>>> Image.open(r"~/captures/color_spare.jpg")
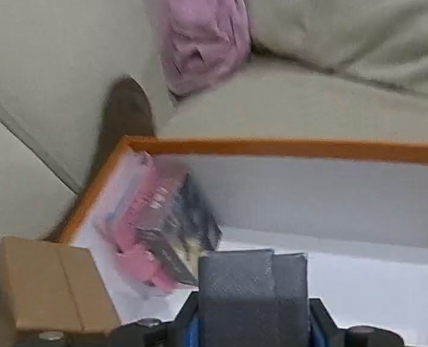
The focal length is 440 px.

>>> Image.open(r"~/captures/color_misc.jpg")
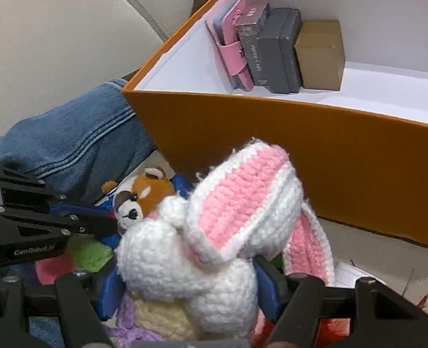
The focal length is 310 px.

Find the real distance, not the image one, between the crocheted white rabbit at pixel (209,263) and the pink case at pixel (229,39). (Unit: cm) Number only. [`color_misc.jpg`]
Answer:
28.2
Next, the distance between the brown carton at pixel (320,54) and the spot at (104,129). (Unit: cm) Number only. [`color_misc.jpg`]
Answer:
25.1
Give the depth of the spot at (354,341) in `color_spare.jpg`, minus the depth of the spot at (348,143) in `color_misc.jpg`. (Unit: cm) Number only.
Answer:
-7.8
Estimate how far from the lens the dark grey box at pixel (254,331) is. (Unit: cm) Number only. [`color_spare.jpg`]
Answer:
10.8
